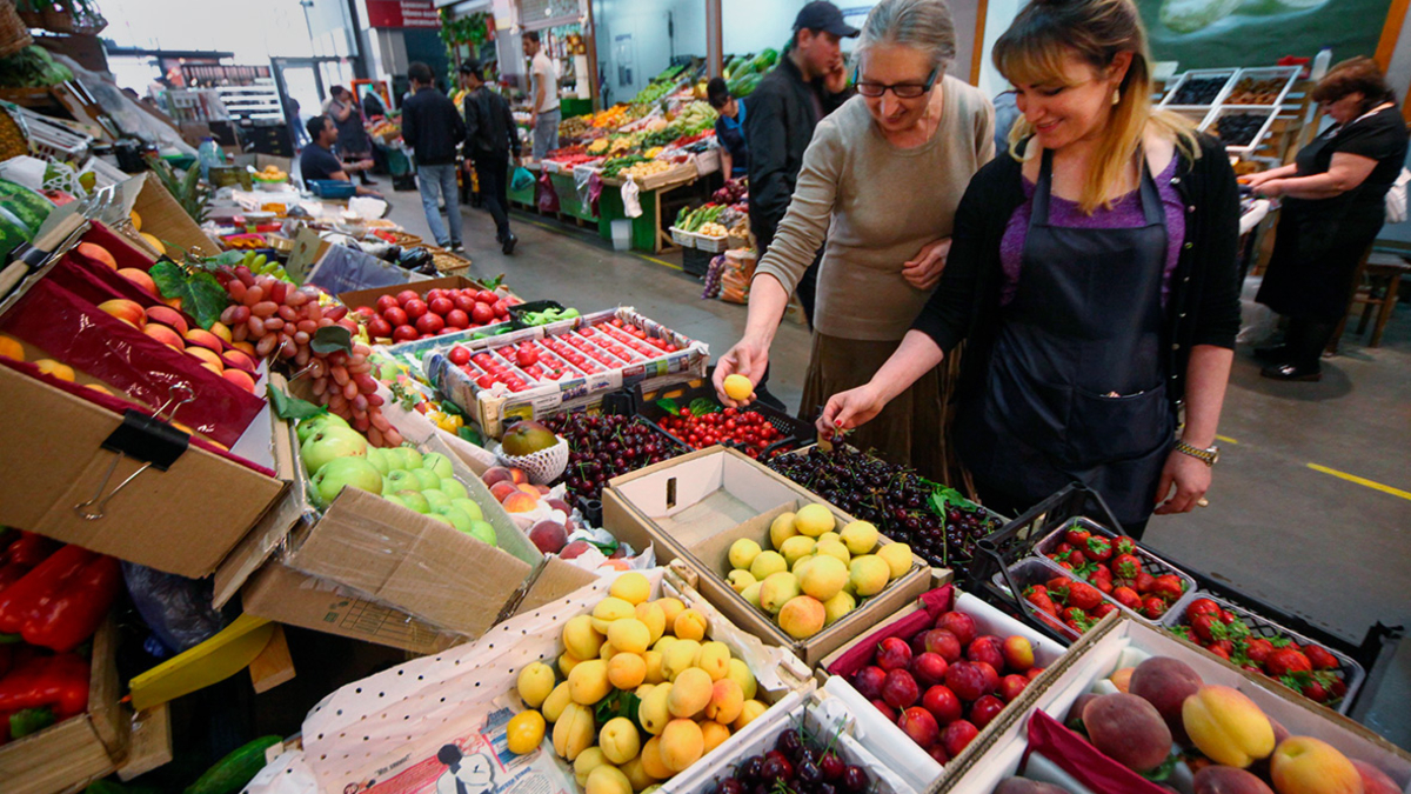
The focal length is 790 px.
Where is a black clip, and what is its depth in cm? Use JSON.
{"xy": [140, 448], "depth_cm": 59.3}
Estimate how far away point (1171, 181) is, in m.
0.827
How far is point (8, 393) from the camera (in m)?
0.550
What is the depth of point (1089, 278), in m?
0.848
